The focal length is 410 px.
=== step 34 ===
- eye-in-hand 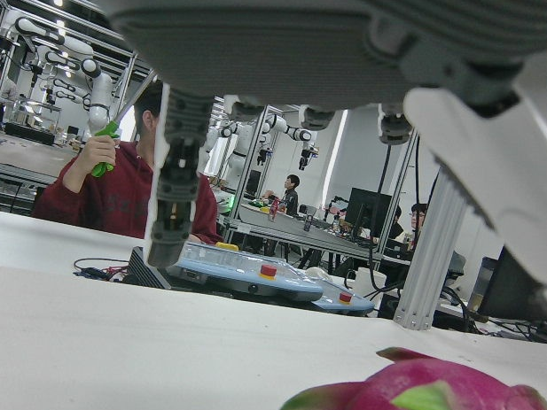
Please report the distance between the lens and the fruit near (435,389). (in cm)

21.1 centimeters

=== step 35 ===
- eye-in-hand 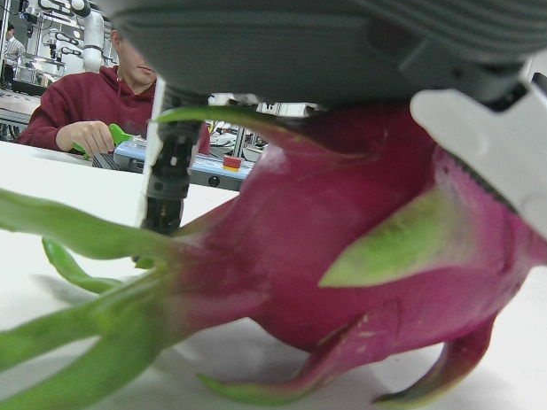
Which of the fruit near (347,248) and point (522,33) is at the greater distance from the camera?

The fruit near (347,248)

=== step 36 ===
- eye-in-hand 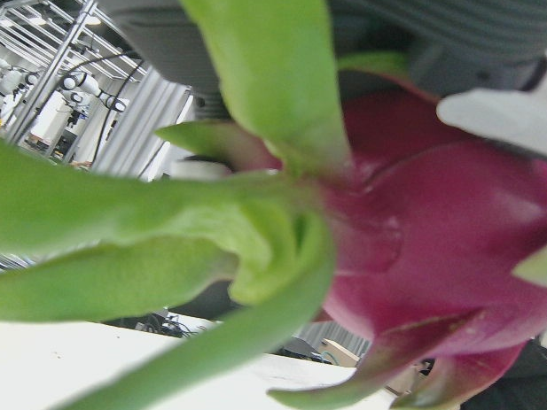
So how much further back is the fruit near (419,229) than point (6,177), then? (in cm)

2.4 centimeters

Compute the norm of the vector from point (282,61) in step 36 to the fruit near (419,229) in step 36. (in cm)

5.8 centimeters

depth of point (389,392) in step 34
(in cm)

22.2 centimeters

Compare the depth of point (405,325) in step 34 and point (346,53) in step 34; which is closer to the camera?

Point (346,53) in step 34

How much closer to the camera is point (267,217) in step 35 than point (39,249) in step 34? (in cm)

74.1 centimeters

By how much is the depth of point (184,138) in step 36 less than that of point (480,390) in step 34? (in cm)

9.9 centimeters

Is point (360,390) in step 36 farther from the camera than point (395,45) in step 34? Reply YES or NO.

YES

